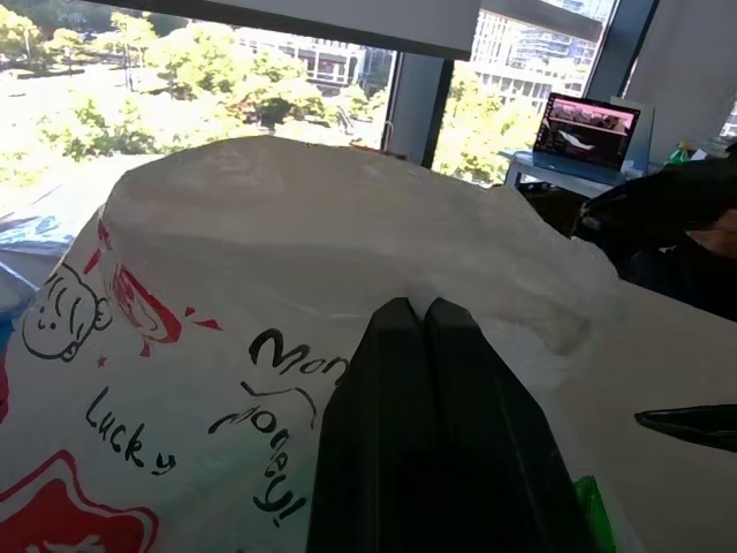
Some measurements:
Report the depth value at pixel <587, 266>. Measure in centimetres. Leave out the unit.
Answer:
13.3
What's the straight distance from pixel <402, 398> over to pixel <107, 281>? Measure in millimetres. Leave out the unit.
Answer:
105
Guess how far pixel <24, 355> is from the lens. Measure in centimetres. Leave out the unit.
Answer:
14.4
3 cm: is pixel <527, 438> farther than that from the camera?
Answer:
yes
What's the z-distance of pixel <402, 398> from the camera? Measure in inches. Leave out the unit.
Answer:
2.6
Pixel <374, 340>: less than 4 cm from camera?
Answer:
no
